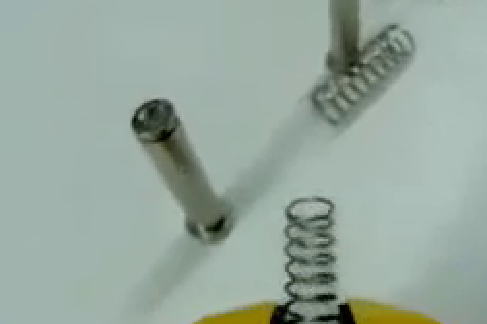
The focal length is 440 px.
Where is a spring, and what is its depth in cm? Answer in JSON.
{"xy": [310, 316], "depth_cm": 12.0}
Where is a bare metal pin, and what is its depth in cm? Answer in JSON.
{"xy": [159, 131], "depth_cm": 9.8}
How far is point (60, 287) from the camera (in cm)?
12.8
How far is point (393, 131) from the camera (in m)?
0.164
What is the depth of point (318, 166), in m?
0.156
